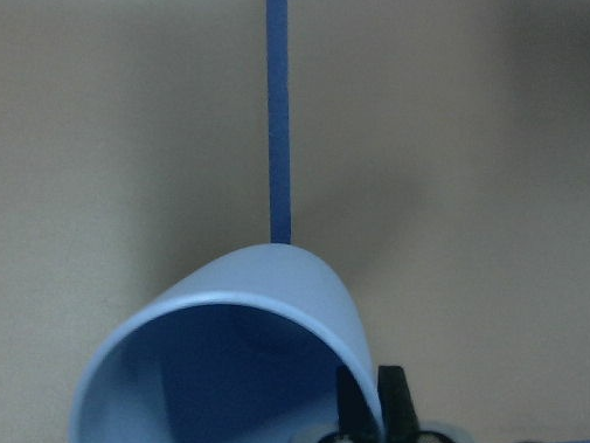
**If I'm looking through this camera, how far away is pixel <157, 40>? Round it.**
approx. 10 inches

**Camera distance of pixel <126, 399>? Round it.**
approx. 7 inches

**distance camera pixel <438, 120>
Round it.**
approx. 10 inches

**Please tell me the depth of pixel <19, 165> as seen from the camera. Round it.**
approx. 10 inches

